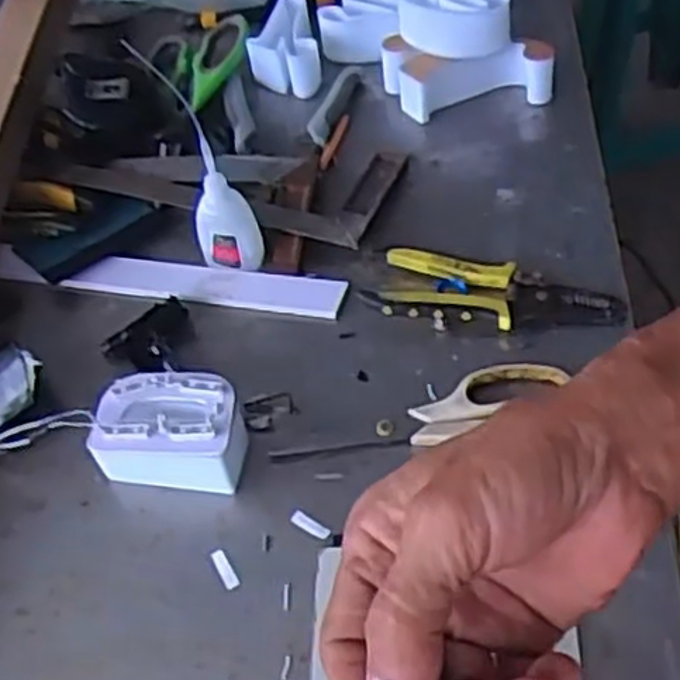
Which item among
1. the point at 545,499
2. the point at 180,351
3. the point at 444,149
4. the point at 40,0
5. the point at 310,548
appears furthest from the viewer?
the point at 40,0

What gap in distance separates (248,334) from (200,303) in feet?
0.147

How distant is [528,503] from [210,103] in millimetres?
615

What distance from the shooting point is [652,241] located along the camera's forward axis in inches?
67.74

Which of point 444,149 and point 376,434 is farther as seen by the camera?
point 444,149

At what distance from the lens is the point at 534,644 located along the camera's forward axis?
0.319m

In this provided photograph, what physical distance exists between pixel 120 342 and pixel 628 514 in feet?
1.419

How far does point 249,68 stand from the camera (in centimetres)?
82.0

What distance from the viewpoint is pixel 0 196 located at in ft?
2.467

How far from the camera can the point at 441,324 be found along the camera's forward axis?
63.1 cm

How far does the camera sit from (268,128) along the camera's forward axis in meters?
0.816

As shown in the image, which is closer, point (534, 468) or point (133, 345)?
point (534, 468)

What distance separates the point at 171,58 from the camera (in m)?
0.870

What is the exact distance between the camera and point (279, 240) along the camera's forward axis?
0.690 m

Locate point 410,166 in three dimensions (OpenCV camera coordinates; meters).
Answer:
(0.055, -0.136, 0.740)

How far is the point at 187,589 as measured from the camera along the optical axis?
0.542 metres

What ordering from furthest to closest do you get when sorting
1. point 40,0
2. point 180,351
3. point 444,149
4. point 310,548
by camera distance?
1. point 40,0
2. point 444,149
3. point 180,351
4. point 310,548

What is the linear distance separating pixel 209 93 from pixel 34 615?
450 mm

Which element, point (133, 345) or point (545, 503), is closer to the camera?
point (545, 503)

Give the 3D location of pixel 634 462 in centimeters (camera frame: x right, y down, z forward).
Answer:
(9.4, 3.9, 29.9)

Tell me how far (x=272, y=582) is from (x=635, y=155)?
1.412 metres

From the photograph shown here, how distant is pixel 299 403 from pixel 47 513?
166 mm

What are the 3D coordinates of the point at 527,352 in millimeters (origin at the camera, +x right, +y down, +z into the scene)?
(124, 8, 622)
